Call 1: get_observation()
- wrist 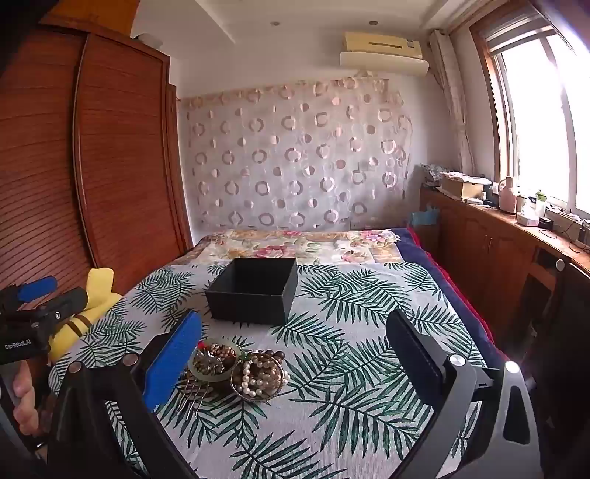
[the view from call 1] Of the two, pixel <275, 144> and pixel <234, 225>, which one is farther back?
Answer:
pixel <234, 225>
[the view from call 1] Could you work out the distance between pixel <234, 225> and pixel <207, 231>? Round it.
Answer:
34 centimeters
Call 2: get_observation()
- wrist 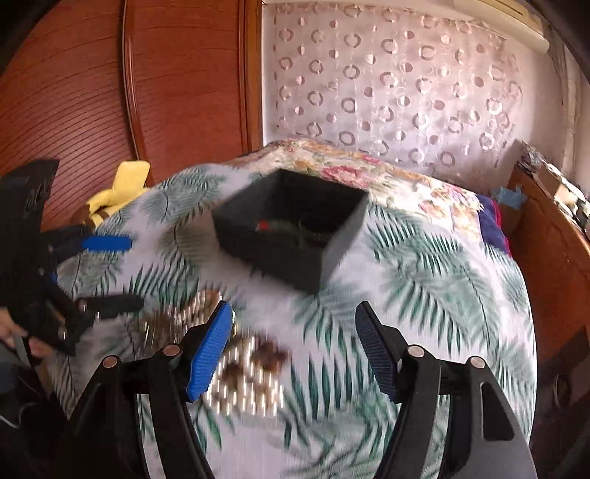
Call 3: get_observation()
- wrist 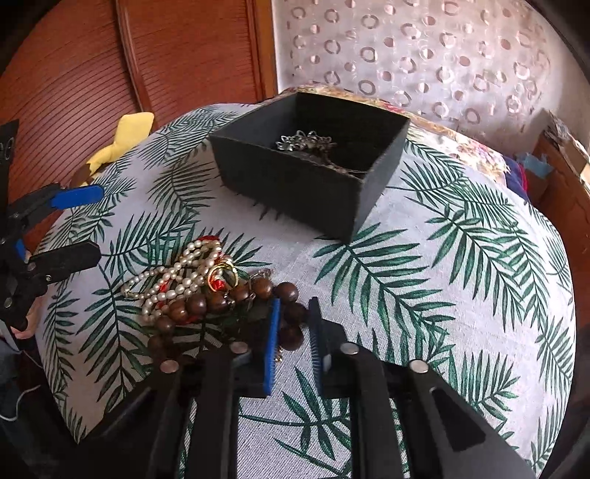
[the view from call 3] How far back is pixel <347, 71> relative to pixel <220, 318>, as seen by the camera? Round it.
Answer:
134 centimeters
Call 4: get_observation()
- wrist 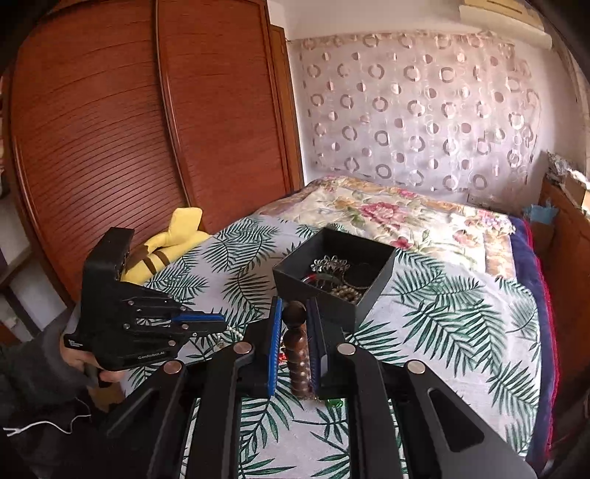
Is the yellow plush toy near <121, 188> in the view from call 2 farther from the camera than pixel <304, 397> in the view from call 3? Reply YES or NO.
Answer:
YES
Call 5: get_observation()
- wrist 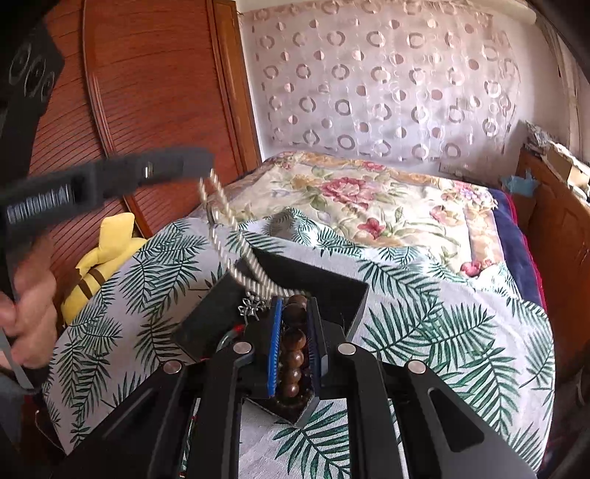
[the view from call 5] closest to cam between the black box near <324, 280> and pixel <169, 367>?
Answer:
pixel <169, 367>
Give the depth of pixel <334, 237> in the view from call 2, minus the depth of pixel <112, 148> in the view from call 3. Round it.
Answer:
-23 centimeters
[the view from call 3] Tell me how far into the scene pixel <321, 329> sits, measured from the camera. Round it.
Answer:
9 centimeters
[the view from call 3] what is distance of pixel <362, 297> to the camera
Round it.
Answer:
13 centimeters
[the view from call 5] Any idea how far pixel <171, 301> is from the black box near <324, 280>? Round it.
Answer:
20 centimeters
